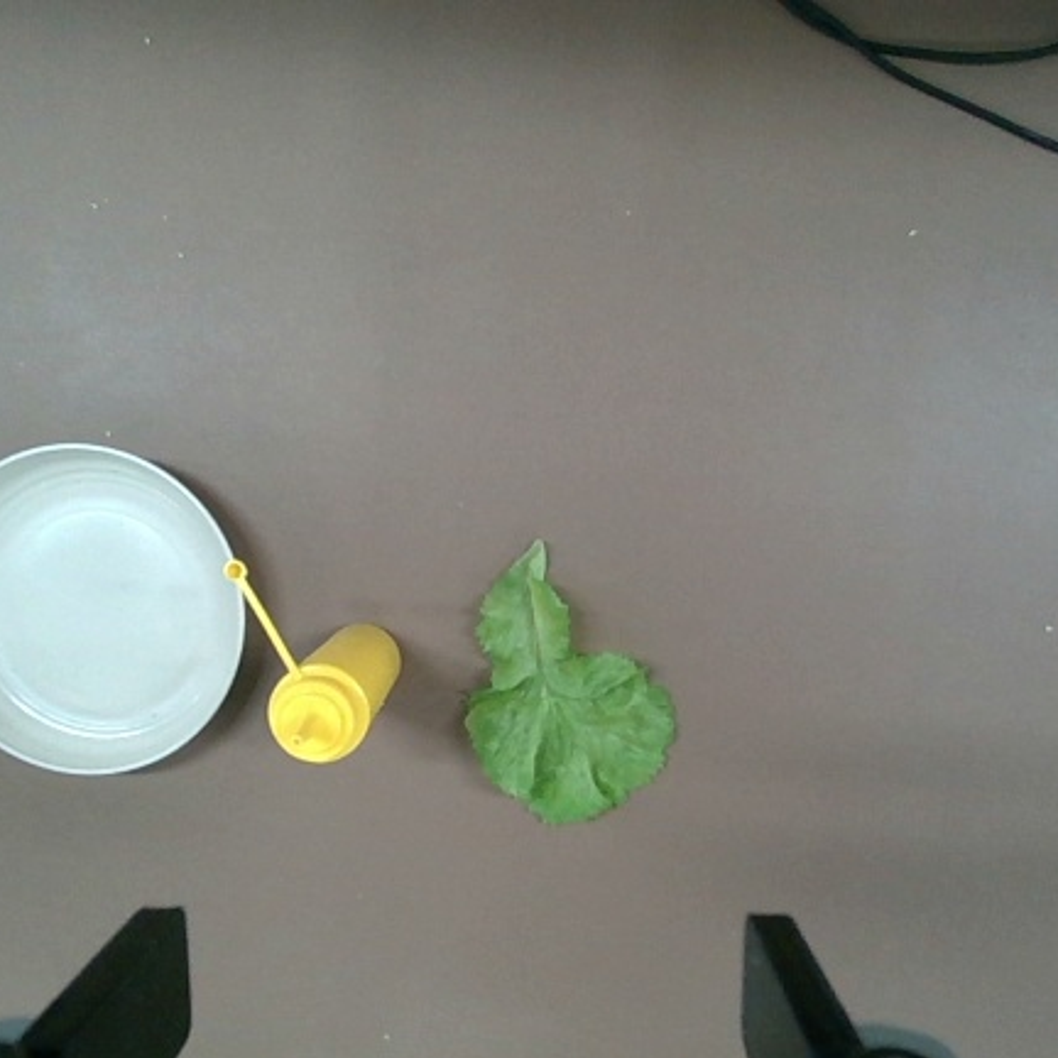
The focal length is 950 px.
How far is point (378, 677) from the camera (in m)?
0.495
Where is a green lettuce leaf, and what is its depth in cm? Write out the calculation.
Location: (571, 728)
Opposite edges: (481, 619), (627, 794)
Size in the image = √((627 - 481)² + (794 - 619)²) = 228 px
Actual size ≈ 13.7 cm
Depth = focal length × actual size / size in the image = 950 × 13.7 / 228 = 57.1 cm
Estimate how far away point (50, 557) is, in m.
0.569
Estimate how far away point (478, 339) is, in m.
0.556
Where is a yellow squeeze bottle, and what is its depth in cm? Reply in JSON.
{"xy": [331, 691], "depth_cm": 42.8}
